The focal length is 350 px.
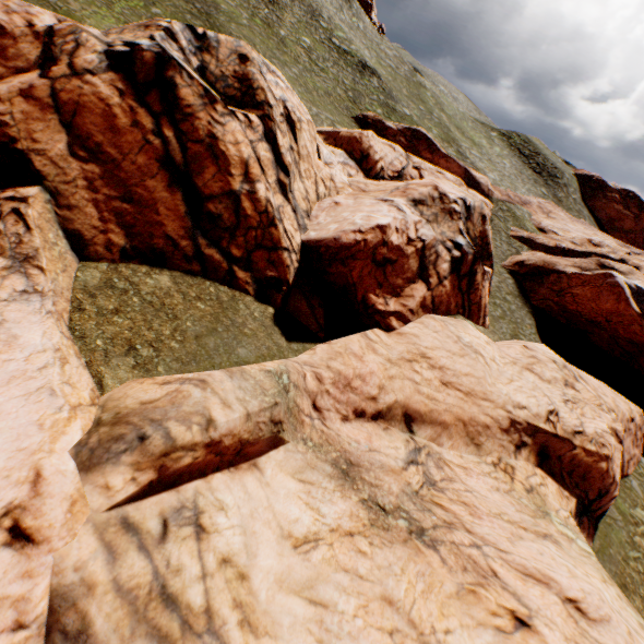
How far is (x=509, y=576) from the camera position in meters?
9.13

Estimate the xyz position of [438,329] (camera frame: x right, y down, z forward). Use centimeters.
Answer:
(612, 37, 1834)

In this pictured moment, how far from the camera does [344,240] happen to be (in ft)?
54.0

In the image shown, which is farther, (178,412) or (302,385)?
(302,385)

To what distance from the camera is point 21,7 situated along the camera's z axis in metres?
13.4

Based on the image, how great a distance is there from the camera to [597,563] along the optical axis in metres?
11.3

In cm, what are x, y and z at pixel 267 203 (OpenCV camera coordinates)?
(-248, -544, 1608)

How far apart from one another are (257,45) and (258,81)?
70.0 ft

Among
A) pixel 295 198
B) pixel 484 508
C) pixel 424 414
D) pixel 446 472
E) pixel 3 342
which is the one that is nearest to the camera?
pixel 3 342

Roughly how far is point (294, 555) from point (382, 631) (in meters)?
2.58

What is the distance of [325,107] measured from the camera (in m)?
34.7

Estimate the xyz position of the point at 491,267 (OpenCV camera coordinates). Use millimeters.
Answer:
(11742, -3741, 24093)

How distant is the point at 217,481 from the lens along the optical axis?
389 inches

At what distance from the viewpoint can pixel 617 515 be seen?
18.7 metres

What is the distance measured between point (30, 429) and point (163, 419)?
2785 millimetres

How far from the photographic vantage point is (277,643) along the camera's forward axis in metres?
7.41

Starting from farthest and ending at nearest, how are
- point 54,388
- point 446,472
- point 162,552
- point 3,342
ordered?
point 446,472
point 3,342
point 54,388
point 162,552

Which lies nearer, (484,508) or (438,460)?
(484,508)

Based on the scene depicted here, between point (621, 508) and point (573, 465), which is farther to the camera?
point (621, 508)

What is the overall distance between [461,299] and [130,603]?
66.0 feet

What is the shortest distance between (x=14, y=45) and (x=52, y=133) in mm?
3854

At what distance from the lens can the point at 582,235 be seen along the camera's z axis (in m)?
43.1

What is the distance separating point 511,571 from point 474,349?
34.0 feet
